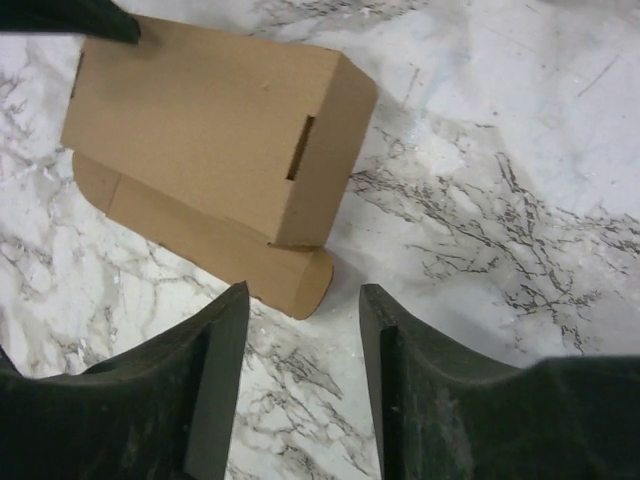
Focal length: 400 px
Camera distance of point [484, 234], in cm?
It's 19.2 cm away.
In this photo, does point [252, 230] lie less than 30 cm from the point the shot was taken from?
yes
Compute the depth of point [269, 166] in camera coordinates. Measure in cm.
The camera is 18.2 cm from point [269, 166].
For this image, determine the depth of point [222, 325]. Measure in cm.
10.5 cm or so.
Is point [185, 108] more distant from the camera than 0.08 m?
yes
